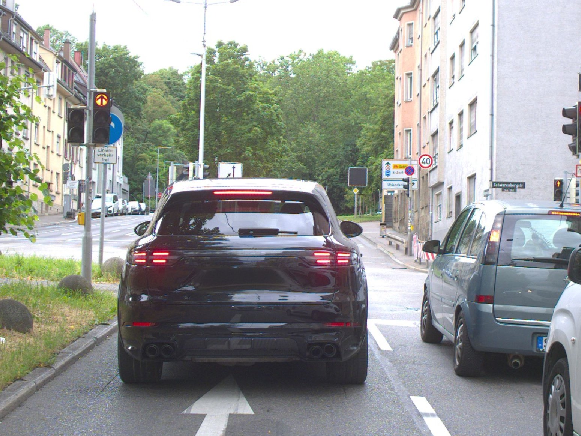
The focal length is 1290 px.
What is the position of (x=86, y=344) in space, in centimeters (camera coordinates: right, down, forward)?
(-199, 123, 1254)

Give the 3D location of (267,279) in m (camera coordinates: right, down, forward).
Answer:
(-0.17, 0.45, 9.50)

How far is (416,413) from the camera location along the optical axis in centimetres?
934

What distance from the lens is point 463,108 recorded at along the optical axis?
5244cm

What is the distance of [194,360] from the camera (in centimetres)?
962

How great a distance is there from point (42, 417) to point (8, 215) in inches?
247

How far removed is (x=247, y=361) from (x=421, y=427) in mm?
1553

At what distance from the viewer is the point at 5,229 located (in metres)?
14.9

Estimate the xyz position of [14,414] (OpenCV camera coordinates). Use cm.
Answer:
(-189, 133, 879)

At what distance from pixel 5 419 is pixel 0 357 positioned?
7.24 feet

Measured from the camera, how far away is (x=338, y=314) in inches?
370

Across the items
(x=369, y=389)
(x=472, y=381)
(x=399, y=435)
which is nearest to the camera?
(x=399, y=435)

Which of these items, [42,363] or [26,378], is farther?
[42,363]

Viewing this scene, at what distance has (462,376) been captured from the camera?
455 inches

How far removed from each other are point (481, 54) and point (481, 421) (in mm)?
39669

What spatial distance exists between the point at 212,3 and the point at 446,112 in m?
12.1

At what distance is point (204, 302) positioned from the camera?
9.45 m

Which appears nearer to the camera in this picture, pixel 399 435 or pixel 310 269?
pixel 399 435

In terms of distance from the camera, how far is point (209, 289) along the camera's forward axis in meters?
9.29

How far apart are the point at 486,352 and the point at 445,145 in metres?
48.0

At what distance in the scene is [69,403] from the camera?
962 centimetres

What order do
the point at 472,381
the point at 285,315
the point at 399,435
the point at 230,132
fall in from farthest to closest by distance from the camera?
the point at 230,132, the point at 472,381, the point at 285,315, the point at 399,435

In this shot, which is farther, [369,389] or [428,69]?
[428,69]
